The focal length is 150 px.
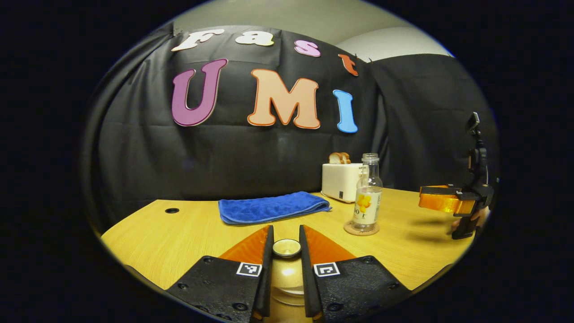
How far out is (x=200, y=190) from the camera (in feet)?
1.611

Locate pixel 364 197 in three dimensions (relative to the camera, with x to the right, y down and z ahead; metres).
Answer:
(0.161, 0.076, 0.255)

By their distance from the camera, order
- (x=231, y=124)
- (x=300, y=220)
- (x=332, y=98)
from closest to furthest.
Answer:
(x=300, y=220)
(x=231, y=124)
(x=332, y=98)

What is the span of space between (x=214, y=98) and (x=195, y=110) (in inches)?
3.68

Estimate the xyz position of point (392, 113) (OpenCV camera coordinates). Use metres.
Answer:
(0.709, -0.386, 0.706)

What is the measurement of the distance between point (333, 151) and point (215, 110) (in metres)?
0.573

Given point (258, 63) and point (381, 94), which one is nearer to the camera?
point (258, 63)

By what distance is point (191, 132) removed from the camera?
1.510 feet

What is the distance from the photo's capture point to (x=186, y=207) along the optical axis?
394mm

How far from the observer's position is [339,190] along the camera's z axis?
0.506 metres

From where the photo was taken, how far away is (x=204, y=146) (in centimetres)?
48.3

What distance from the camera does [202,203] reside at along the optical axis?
464mm

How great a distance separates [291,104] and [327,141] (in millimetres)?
259

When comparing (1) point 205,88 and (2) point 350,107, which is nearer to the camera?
(1) point 205,88

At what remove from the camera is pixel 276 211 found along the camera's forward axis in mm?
373

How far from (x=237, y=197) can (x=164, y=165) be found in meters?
0.347

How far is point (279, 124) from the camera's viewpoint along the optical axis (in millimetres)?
576

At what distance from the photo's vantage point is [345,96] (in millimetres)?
689

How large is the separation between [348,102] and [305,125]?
1.149ft

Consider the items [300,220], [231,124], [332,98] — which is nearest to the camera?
[300,220]

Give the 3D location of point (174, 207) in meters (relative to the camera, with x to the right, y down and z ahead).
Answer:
(-0.389, 0.172, 0.367)

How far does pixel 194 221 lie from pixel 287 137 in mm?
489
